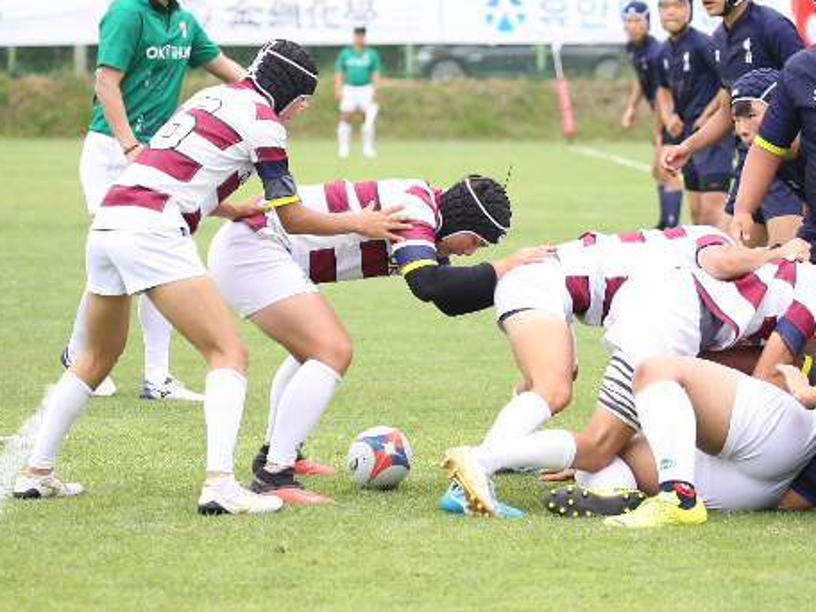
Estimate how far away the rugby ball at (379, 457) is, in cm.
923.4
